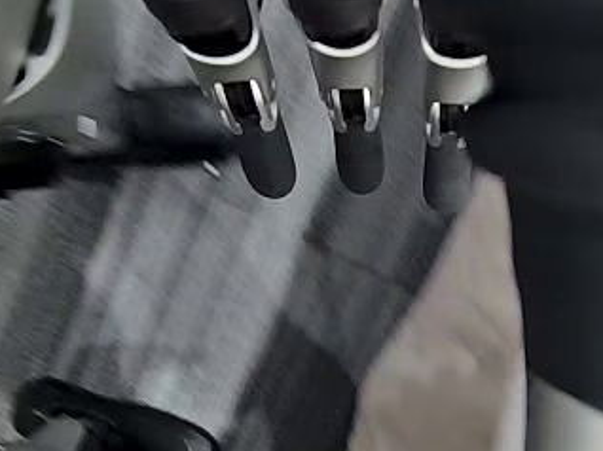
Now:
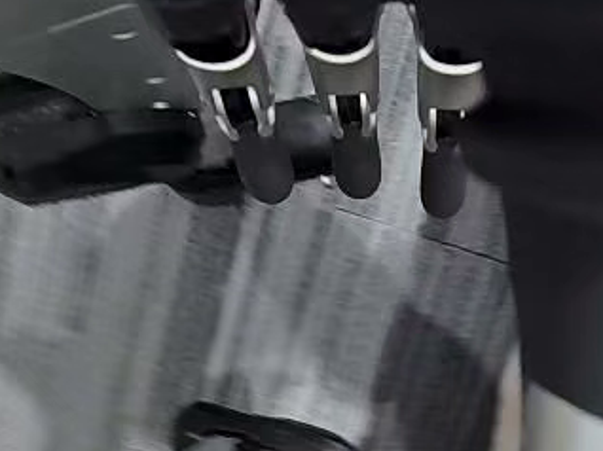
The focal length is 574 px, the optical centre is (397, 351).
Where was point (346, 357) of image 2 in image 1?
[215, 348]
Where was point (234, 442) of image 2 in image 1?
[84, 425]
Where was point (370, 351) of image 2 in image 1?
[241, 344]
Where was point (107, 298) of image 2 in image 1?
out of view
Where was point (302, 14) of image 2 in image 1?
on the gripper
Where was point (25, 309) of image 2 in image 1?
out of view
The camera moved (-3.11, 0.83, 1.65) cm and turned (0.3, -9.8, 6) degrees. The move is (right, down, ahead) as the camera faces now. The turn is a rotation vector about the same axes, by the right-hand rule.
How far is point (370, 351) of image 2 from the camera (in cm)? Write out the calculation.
Same point in image 1: (241, 344)
Lens distortion: small
Corrected for the turn = (241, 344) rotated by (-0.3, 9.8, -6) degrees = (343, 358)
Parallax in x = 343 − 370 = -27 px
Pixels from centre = 343 − 397 = -54 px
Depth = (focal length × move right − pixels from centre × move ahead) / parallax = (574 × (-3.11) − (-54) × 1.65) / (-27) = (-1785.14 − (-89.1)) / (-27) = -1696.04 / (-27) = 62.8 cm
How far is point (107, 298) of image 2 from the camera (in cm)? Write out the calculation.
Same point in image 1: out of view, so can't triangulate
Depth by eye ≈ 60.4 cm
